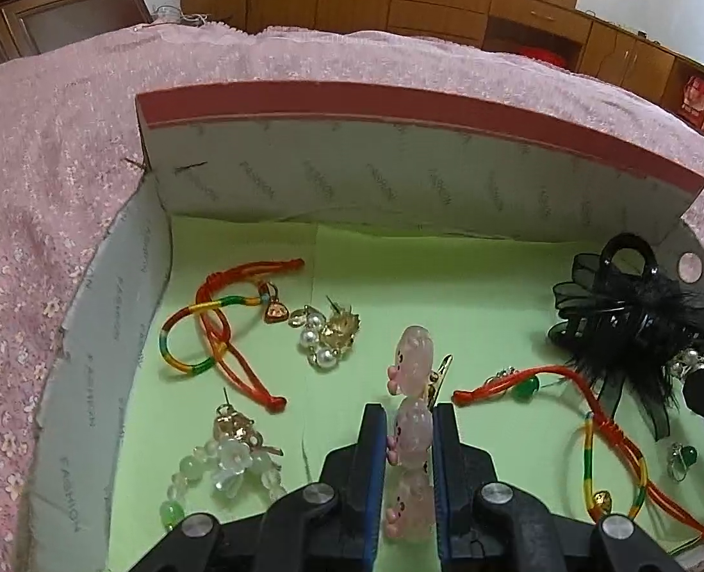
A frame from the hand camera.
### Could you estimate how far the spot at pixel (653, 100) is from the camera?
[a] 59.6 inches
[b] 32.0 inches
a

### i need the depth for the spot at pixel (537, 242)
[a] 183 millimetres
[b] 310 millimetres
a

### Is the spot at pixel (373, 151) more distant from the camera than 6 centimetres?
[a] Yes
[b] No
a

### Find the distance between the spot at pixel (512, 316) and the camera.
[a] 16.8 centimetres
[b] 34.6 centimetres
a

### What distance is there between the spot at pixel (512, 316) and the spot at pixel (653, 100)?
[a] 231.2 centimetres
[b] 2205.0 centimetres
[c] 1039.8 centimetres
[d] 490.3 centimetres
a

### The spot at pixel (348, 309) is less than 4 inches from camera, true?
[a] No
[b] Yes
a

